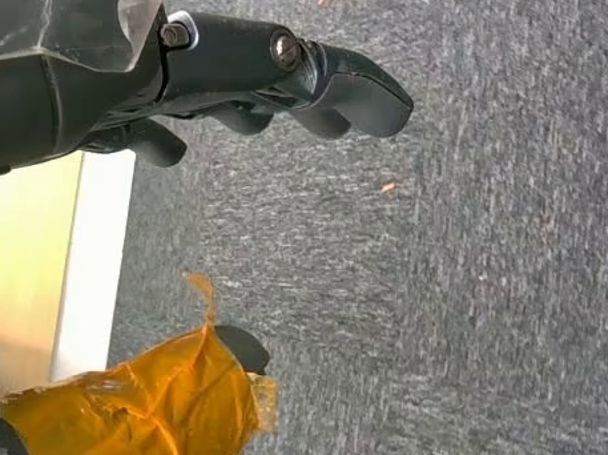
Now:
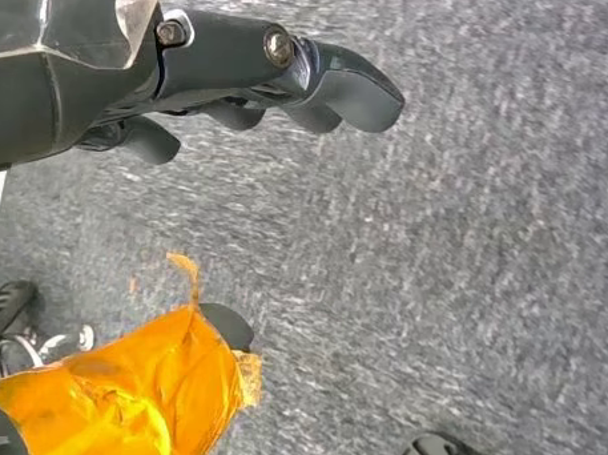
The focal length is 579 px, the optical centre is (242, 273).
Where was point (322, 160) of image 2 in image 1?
[421, 228]
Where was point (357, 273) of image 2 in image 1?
[480, 337]
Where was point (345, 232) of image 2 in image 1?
[459, 295]
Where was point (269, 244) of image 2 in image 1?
[379, 323]
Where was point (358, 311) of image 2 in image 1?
[490, 379]
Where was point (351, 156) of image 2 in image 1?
[451, 217]
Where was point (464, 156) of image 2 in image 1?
[577, 190]
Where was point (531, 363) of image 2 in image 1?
out of view
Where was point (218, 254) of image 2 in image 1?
[327, 344]
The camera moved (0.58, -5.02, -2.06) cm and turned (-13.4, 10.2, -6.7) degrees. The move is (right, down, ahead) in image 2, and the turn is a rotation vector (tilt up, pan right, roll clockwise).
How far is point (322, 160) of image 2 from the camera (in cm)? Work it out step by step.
Same point in image 1: (421, 228)
Lens distortion: small
Without the rotation = (421, 228) rotated by (13.4, -10.2, 6.7) degrees = (330, 107)
Shift in y = 107 - 160 = -53 px
Pixels from centre = 107 - 273 = -166 px
Depth = (focal length × move down - pixels from centre × move ahead) / shift = (579 × (-5.02) - (-166) × (-2.06)) / (-53) = (-2906.58 - 341.96) / (-53) = -3248.54 / (-53) = 61.3 cm
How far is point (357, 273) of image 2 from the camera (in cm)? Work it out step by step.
Same point in image 1: (480, 337)
Lens distortion: small
Without the rotation = (480, 337) rotated by (13.4, -10.2, 6.7) degrees = (365, 221)
Shift in y = 221 - 273 = -52 px
Pixels from centre = 221 - 273 = -52 px
Depth = (focal length × move down - pixels from centre × move ahead) / shift = (579 × (-5.02) - (-52) × (-2.06)) / (-52) = (-2906.58 - 107.12) / (-52) = -3013.7 / (-52) = 58.0 cm
